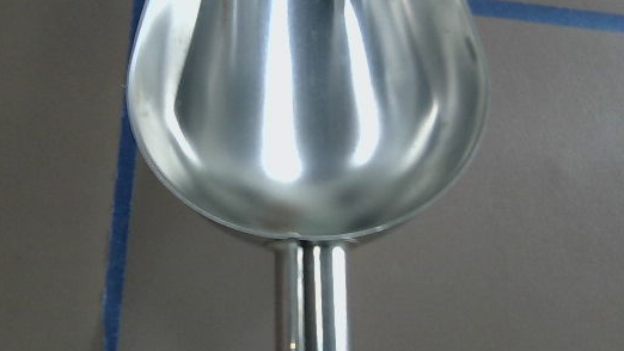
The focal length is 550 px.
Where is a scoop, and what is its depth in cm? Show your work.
Pixel: (307, 87)
Opposite edges: (146, 158), (469, 158)
Span in pixels = 469 - 146 = 323 px
Real span ≈ 9.1 cm
Distance from the camera = focal length × real span / span in pixels = 550 × 9.1 / 323 = 15.5 cm
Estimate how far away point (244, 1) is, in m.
0.17
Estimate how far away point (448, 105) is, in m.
0.16
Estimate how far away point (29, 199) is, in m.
0.30
